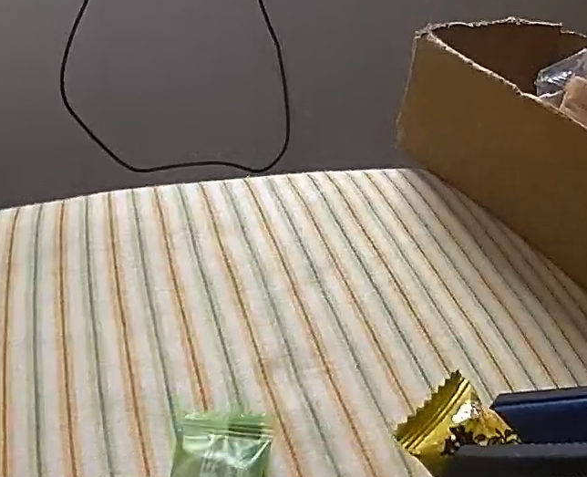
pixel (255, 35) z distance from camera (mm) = 507
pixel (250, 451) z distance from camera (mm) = 127
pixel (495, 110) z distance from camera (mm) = 216
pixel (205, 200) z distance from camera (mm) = 217
